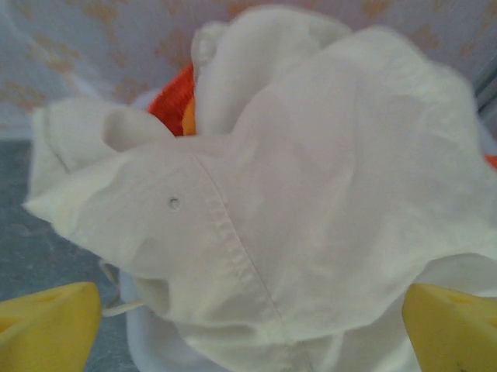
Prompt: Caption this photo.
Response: A robot gripper hovers over a rumpled pile of cloth in a white container.

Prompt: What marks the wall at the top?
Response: Blotchy orange-tan patches

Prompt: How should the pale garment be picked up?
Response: Pinch a raised fold gently and lift slowly so it doesn't snag or drag other items out.

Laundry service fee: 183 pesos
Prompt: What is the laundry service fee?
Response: The laundry service fee is 183 pesos.

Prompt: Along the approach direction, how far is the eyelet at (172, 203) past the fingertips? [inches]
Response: 2.0

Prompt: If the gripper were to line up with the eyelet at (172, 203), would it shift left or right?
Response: left

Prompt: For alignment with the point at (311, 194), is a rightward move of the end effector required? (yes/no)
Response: Yes

